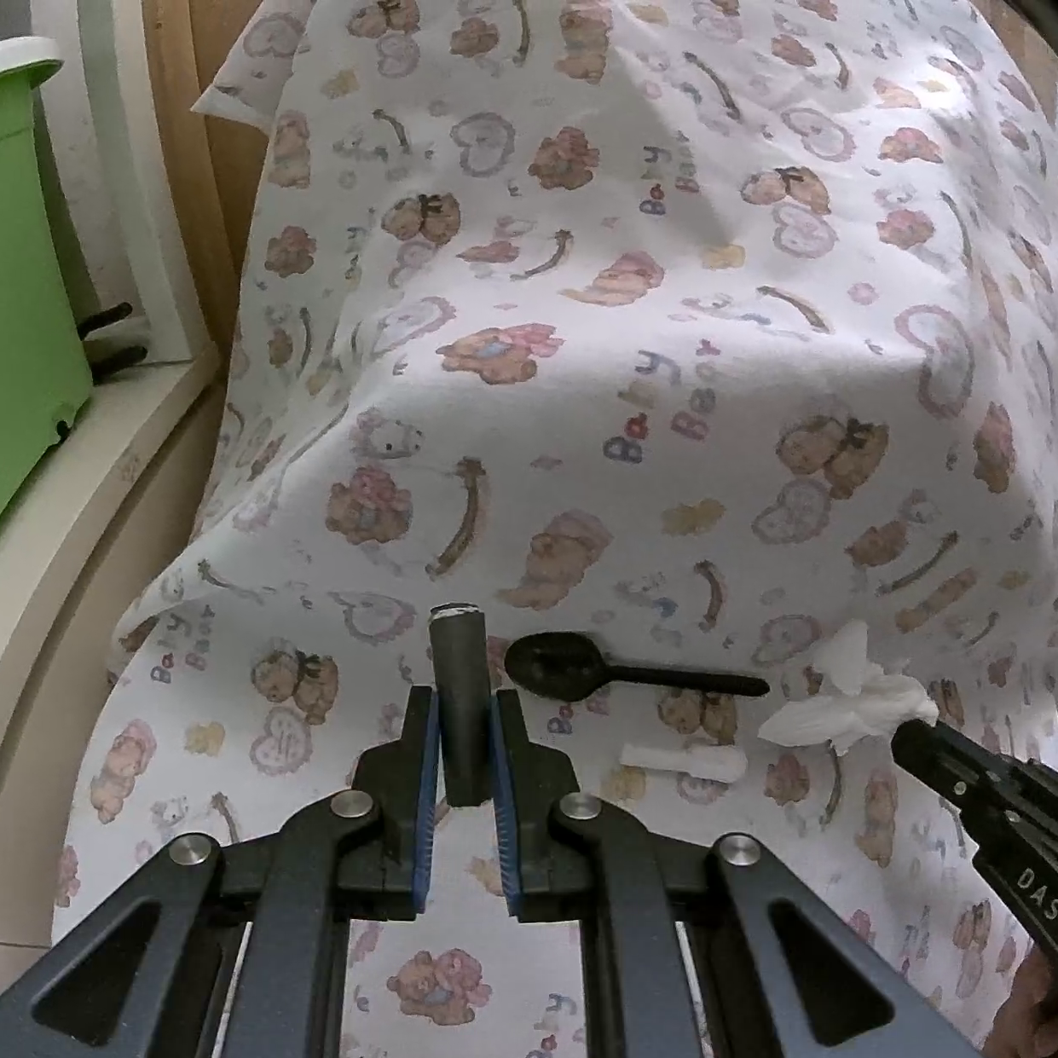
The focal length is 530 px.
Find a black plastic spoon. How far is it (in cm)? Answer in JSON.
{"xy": [596, 673], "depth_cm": 19.7}
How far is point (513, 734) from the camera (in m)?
0.102
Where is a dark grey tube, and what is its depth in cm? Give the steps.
Location: (458, 682)
Edges: (454, 602), (475, 806)
Span in pixels = √((475 - 454)² + (806 - 602)²) = 205 px
Physical span ≈ 4.9 cm
Distance from the camera = focal length × physical span / span in pixels = 530 × 4.9 / 205 = 12.7 cm
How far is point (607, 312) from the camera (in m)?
0.134
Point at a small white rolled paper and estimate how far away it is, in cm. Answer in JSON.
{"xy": [681, 760], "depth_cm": 18.4}
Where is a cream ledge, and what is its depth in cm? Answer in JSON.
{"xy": [60, 597], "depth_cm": 23.0}
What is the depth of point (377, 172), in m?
0.204
